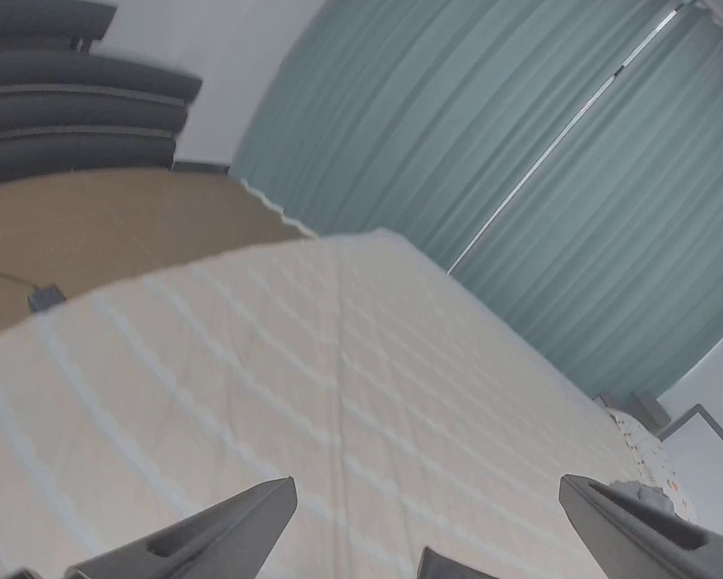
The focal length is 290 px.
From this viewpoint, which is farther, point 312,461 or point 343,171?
point 343,171

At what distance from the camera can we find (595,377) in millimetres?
1364

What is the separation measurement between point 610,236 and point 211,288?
1728 millimetres

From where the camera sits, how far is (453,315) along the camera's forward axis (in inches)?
35.70

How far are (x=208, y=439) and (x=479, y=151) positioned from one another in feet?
5.29

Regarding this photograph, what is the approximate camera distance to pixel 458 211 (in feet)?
4.89

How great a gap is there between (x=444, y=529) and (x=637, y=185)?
178.3 cm

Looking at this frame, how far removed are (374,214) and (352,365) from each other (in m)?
1.34

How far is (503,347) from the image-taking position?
0.95 meters

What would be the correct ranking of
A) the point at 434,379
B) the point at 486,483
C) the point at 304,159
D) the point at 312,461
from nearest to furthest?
the point at 312,461 < the point at 486,483 < the point at 434,379 < the point at 304,159

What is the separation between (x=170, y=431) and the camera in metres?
0.23

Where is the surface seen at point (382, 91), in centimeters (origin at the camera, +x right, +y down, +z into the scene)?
(6.9, -110.6, 149.2)

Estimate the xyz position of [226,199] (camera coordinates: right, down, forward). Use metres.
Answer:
(-0.814, -0.549, 1.712)

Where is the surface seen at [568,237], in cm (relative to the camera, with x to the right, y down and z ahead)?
(106.5, -31.5, 129.4)

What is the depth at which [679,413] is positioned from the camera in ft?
3.16

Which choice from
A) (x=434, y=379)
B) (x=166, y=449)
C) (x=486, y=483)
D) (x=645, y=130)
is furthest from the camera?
(x=645, y=130)

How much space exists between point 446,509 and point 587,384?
5.655ft

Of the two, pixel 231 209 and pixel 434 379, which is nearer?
pixel 434 379

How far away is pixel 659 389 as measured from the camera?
1.20 m

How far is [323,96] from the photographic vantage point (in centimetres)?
161.8

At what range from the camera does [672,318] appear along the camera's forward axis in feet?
3.59

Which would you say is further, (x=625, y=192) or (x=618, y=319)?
(x=618, y=319)

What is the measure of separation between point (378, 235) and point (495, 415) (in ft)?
2.77
